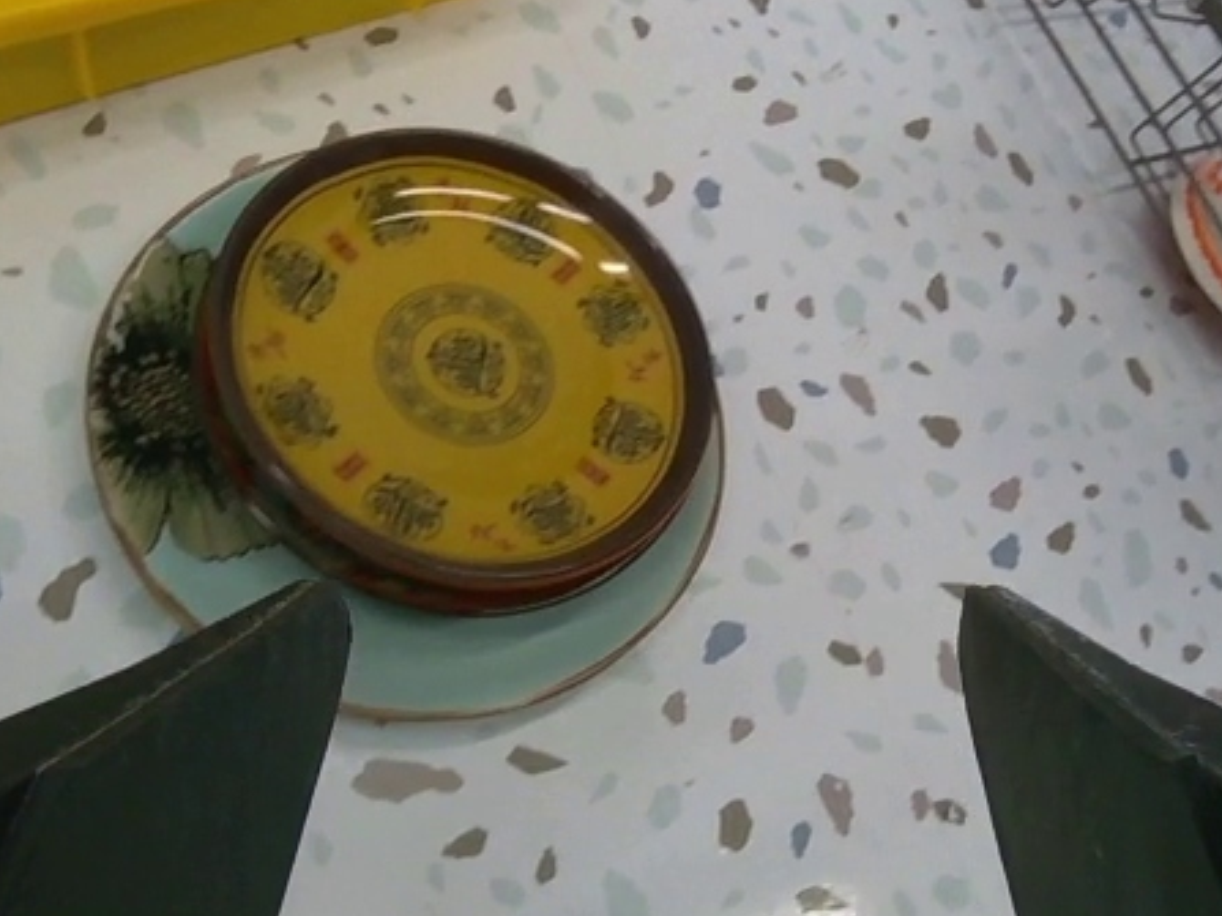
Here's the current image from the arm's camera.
1. The brown-yellow patterned plate at (457,375) doesn't move. Which direction in the frame, up or down, does the smooth-glazed pale green-blue plate at (209,561) have to travel to reach it?
Options: down | up
up
2. quick one: does the smooth-glazed pale green-blue plate at (209,561) move right or left to get to the brown-yellow patterned plate at (457,375)?
Options: right | left
right
3. Considering the gripper fingers open to 70 millimetres, is the brown-yellow patterned plate at (457,375) too wide to fit between them?
Options: Yes | No
Yes
